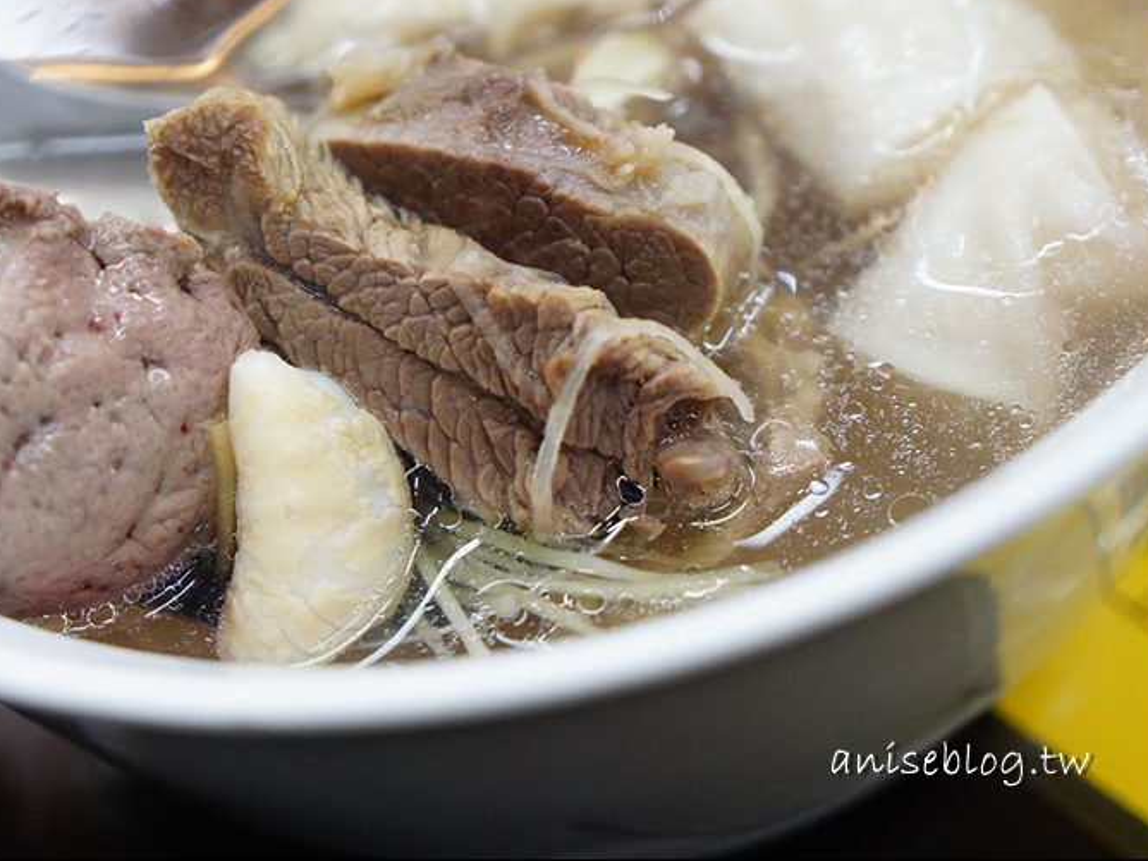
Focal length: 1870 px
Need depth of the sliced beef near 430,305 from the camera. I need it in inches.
Roughly 6.0 in.

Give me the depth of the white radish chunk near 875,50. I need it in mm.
About 190 mm from the camera.

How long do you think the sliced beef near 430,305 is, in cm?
Roughly 5.3 cm at its longest.

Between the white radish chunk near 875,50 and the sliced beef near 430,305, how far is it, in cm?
About 6.5 cm, straight-line.

